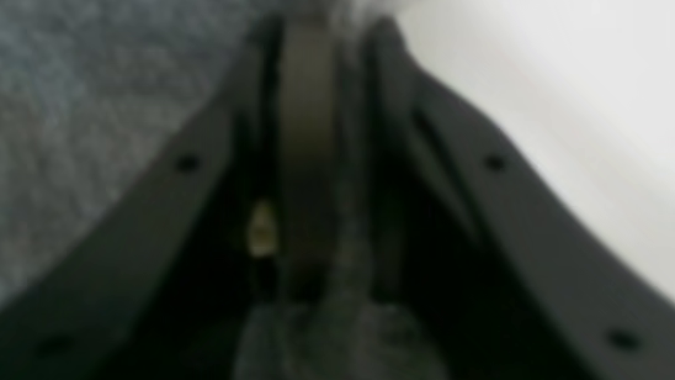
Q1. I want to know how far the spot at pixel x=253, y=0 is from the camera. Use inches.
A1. 4.7

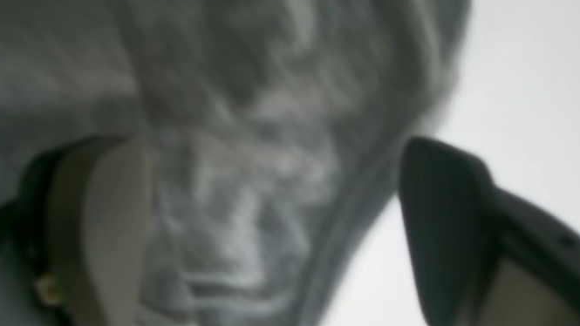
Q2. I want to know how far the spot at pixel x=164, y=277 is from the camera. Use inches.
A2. 7.2

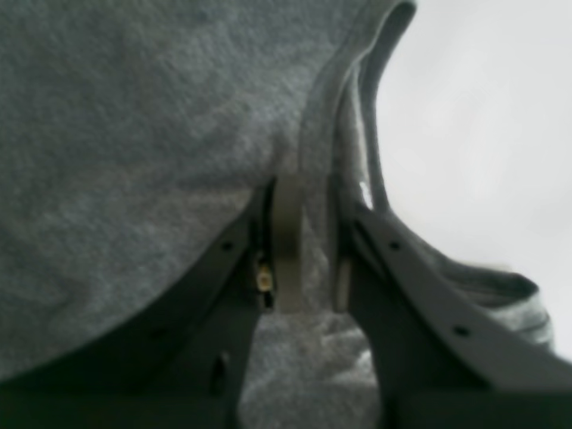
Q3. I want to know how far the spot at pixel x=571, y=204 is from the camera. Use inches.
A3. 5.8

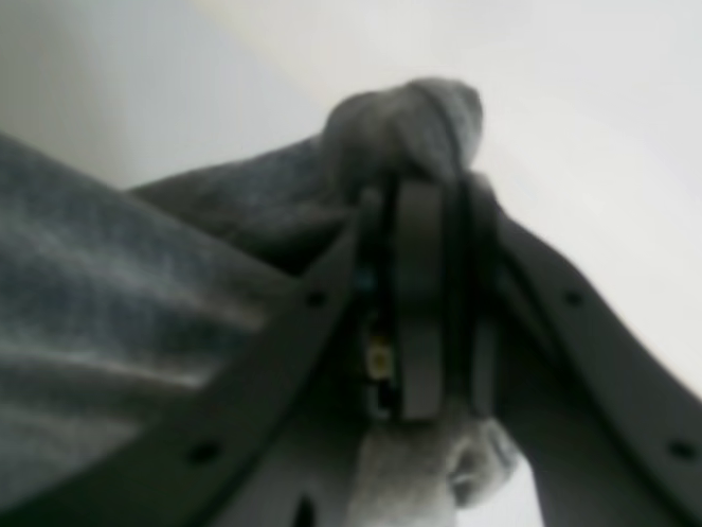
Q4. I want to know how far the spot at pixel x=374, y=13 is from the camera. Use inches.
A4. 22.4

